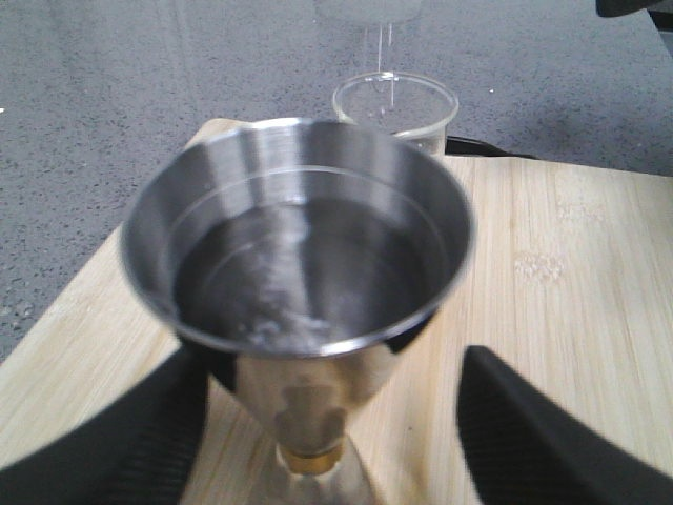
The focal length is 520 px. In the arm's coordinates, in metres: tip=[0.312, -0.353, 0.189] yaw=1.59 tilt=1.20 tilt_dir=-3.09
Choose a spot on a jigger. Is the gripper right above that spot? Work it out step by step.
Jigger: at (298, 246)
Spot straight below the gripper: (335, 378)
Error right in the picture ≈ -0.007 m
Error up in the picture ≈ 0.011 m
Picture right, in the arm's axes = (cos(yaw), sin(yaw)) = (cos(1.59), sin(1.59)) = (-0.019, 1.000)
Picture up, in the arm's axes = (-sin(yaw), cos(yaw)) = (-1.000, -0.019)
Move = error right * picture right + error up * picture up = -0.007 * (-0.019, 1.000) + 0.011 * (-1.000, -0.019) = (-0.011, -0.007) m
Target = tip + move = (0.312, -0.353) + (-0.011, -0.007) = (0.301, -0.360) m
Distance to move = sqrt((-0.011)^2 + (-0.007)^2) = 0.013 m
Lined up (within 0.02 m)? 0.013 < 0.02, so yes
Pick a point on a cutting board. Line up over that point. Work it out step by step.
Cutting board: at (564, 289)
Spot straight below the gripper: (335, 378)
Error right in the picture ≈ 0.091 m
Error up in the picture ≈ 0.078 m
Picture right, in the arm's axes = (cos(yaw), sin(yaw)) = (cos(1.59), sin(1.59)) = (-0.019, 1.000)
Picture up, in the arm's axes = (-sin(yaw), cos(yaw)) = (-1.000, -0.019)
Move = error right * picture right + error up * picture up = 0.091 * (-0.019, 1.000) + 0.078 * (-1.000, -0.019) = (-0.080, 0.090) m
Target = tip + move = (0.312, -0.353) + (-0.080, 0.090) = (0.232, -0.263) m
Distance to move = sqrt((-0.080)^2 + 0.090^2) = 0.120 m
Lined up before moving (within 0.02 m)? 0.120 >= 0.02, so no
